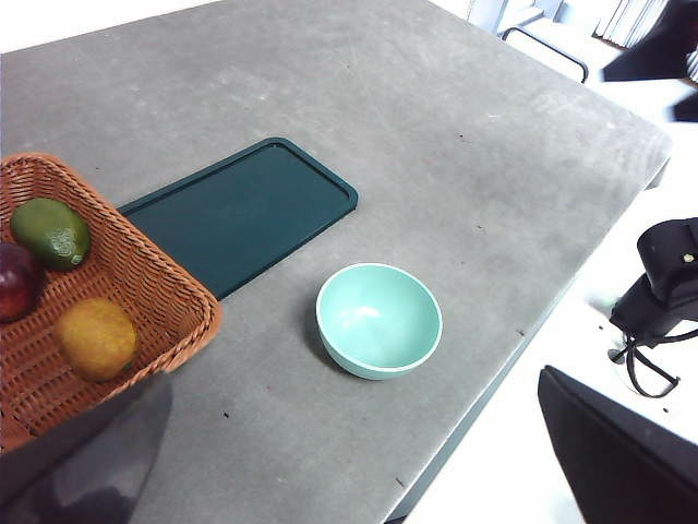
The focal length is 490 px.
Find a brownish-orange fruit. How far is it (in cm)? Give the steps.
Pixel: (96, 337)
Edges: (73, 307), (122, 370)
Span in the image = sqrt((122 - 73)^2 + (370 - 307)^2) = 80 px
Physical span: about 6.6 cm
Distance from the camera = focal length * physical span / span in the image = 490 * 6.6 / 80 = 40.4 cm
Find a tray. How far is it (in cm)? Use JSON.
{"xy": [243, 211], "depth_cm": 58.4}
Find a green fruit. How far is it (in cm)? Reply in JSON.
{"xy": [50, 231], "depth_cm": 44.5}
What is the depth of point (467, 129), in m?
0.791
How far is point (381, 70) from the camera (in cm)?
86.3
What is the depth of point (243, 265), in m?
0.532
